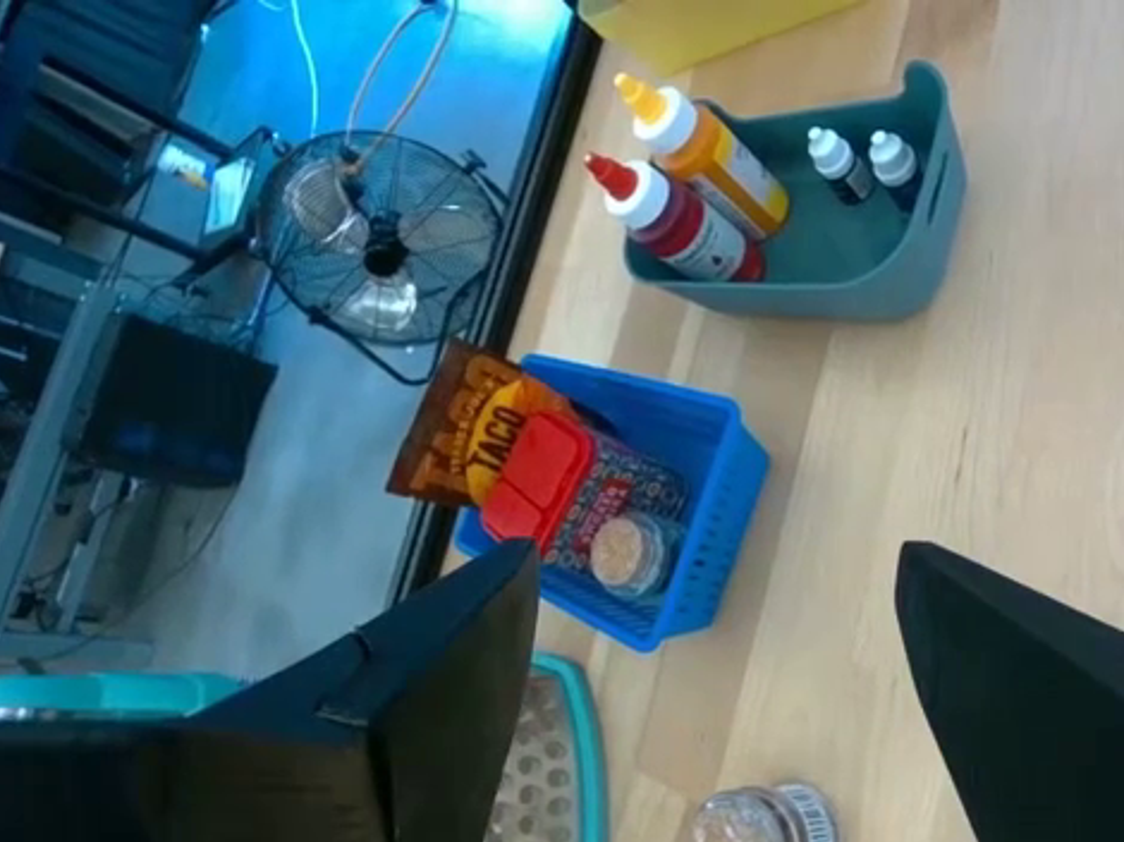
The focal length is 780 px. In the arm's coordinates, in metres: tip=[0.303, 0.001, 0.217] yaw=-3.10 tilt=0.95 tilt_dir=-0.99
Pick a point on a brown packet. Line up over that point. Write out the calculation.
Brown packet: at (457, 431)
Spot straight below the gripper: (1043, 700)
Error right in the picture ≈ -0.214 m
Error up in the picture ≈ 0.128 m
Picture right, in the arm's axes = (cos(yaw), sin(yaw)) = (cos(-3.10), sin(-3.10)) = (-0.999, -0.042)
Picture up, in the arm's axes = (-sin(yaw), cos(yaw)) = (0.042, -0.999)
Move = error right * picture right + error up * picture up = -0.214 * (-0.999, -0.042) + 0.128 * (0.042, -0.999) = (0.219, -0.119) m
Target = tip + move = (0.303, 0.001) + (0.219, -0.119) = (0.522, -0.118) m
Length of the move = sqrt(0.219^2 + (-0.119)^2) = 0.249 m
Lined up to begin with (within 0.02 m)? 0.249 >= 0.02, so no
